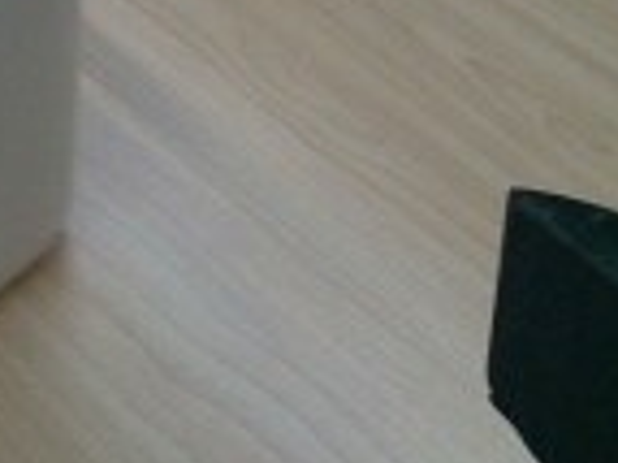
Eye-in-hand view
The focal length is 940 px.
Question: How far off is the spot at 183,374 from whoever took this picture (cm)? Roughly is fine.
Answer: 30 cm

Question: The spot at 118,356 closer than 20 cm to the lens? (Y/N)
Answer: N

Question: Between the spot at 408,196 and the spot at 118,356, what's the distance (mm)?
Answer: 125 mm

